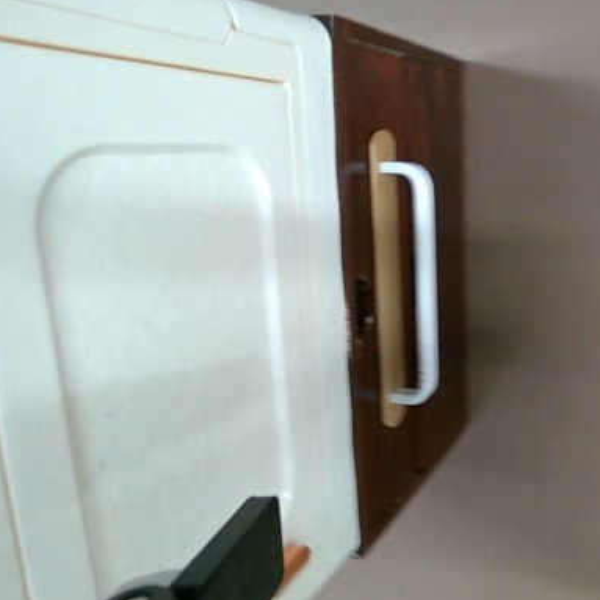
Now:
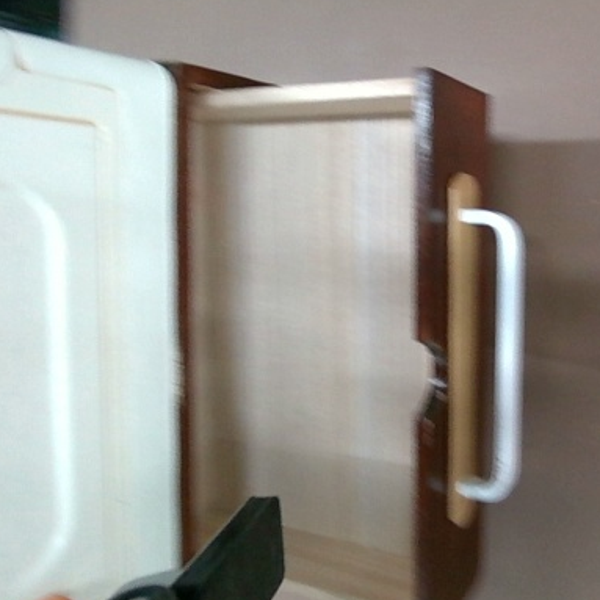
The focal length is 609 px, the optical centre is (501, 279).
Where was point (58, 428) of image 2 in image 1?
[277, 389]
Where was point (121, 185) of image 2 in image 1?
[303, 144]
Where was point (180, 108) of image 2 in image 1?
[336, 63]
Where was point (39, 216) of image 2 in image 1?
[254, 179]
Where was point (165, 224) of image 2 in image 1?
[334, 182]
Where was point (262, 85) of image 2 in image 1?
[388, 37]
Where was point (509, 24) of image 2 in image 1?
out of view
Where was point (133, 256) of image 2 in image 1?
[315, 215]
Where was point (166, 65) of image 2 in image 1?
[322, 19]
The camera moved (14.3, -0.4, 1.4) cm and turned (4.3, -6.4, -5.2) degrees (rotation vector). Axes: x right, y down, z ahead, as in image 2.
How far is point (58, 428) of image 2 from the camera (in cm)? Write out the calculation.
In image 1: (277, 389)
Lens distortion: small
Corrected for the turn = (277, 389) rotated by (-4.3, 6.4, 5.2) degrees = (338, 415)
Shift in x = 338 - 58 = 280 px
Pixels from centre = 338 - 501 = -163 px
Depth = (focal length · move right - pixels from centre · move ahead) / shift = (609 · 14.3 - (-163) · 1.4) / 280 = (8708.7 - (-228.2)) / 280 = 8936.9 / 280 = 31.9 cm
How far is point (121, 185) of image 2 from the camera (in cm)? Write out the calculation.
In image 1: (303, 144)
Lens distortion: small
Corrected for the turn = (303, 144) rotated by (-4.3, 6.4, 5.2) degrees = (388, 181)
Shift in x = 388 - 121 = 267 px
Pixels from centre = 388 - 501 = -113 px
Depth = (focal length · move right - pixels from centre · move ahead) / shift = (609 · 14.3 - (-113) · 1.4) / 267 = (8708.7 - (-158.2)) / 267 = 8866.9 / 267 = 33.2 cm
